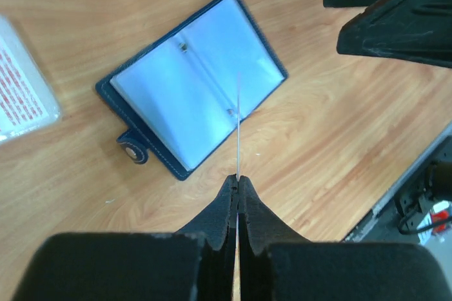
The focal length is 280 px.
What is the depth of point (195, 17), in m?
0.24
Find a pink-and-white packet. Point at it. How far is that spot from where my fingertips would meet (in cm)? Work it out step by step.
Where the fingertips would meet: pixel (237, 181), depth ≈ 14.9 cm
Pink-and-white packet: pixel (0, 82), depth ≈ 15.9 cm
Ahead = object depth - fingertip depth = 15.9 - 14.9 = 1.0 cm
Right of the fingertips ≈ -13.7 cm
Down from the fingertips ≈ -5.6 cm
Distance = sqrt(ahead^2 + right^2 + down^2) = sqrt(1.0^2 + (-13.7)^2 + (-5.6)^2) = 14.8 cm
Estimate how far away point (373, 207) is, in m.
0.39
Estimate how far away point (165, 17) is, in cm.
23.6
